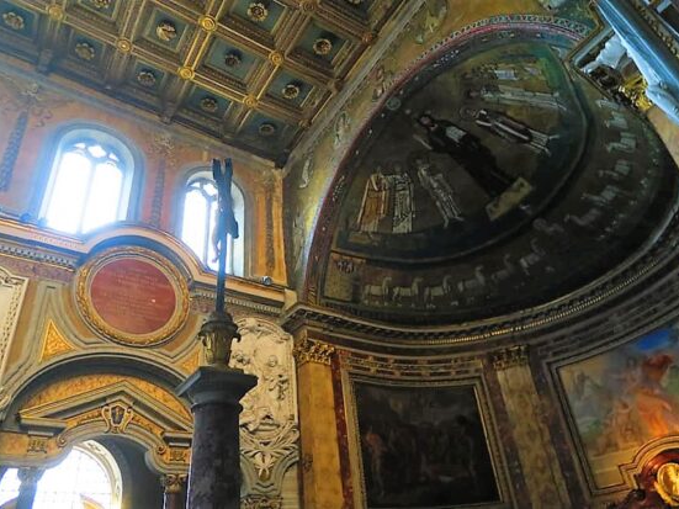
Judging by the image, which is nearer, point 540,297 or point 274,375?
point 274,375

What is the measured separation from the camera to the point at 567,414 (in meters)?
11.0

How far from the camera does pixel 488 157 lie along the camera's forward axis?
11417mm

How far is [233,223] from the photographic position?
596cm

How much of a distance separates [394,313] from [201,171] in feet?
18.4

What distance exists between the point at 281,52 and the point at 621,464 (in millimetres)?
10856

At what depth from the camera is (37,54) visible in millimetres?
10954

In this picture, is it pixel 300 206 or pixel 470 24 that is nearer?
pixel 470 24

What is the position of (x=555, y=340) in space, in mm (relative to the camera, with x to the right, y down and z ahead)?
(4899, 1959, 11861)

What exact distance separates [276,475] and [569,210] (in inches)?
322

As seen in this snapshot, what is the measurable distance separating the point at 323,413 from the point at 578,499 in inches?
206

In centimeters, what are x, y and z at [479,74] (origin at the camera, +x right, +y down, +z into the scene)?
(261, -334, 971)

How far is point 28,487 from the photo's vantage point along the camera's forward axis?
7.12 metres

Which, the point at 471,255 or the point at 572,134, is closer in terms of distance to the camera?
the point at 572,134

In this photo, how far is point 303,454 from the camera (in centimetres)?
926

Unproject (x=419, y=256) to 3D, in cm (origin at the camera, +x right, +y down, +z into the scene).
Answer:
(192, 6, 1250)

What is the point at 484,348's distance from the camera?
1230 centimetres

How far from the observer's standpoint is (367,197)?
1180cm

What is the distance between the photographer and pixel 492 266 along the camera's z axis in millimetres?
12487

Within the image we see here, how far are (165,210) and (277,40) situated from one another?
435cm

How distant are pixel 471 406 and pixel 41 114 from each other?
1096cm
